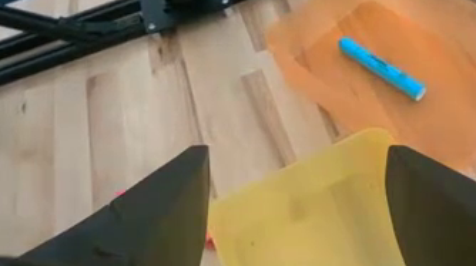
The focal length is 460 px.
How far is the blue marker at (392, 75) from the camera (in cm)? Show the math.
Real size: about 11.8 cm
Opposite edges: (340, 43), (423, 94)
Apparent size = sqrt((423 - 340)^2 + (94 - 43)^2) = 97 px
Depth = focal length * real size / apparent size = 460 * 11.8 / 97 = 56.0 cm
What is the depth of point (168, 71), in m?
0.61
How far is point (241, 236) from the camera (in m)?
0.46
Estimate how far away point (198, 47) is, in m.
0.63
